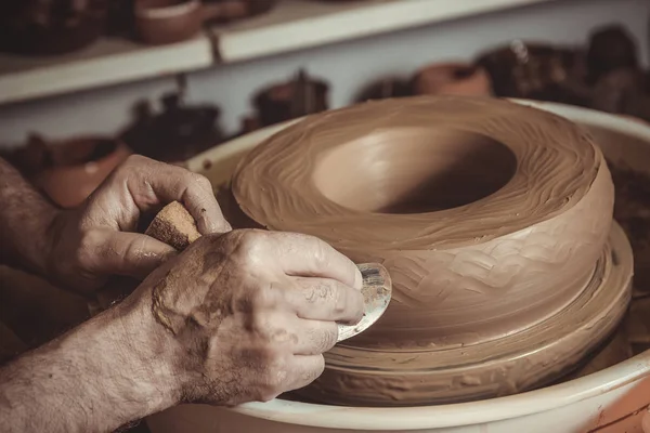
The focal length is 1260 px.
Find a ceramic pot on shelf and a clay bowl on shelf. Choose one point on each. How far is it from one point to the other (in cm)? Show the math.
Ceramic pot on shelf: pixel (537, 73), depth ~ 187.1 cm
Clay bowl on shelf: pixel (79, 168), depth ~ 159.3 cm
Difference across the image ~ 64.3 cm
Depth difference = 187.1 - 159.3 = 27.8 cm
Total distance = sqrt(difference across the image**2 + depth difference**2) = sqrt(64.3**2 + 27.8**2) = 70.1 cm
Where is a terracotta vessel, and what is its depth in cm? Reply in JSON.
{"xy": [446, 239], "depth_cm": 89.0}
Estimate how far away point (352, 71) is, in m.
2.049
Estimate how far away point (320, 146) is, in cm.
103.4
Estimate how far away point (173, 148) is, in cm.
174.3
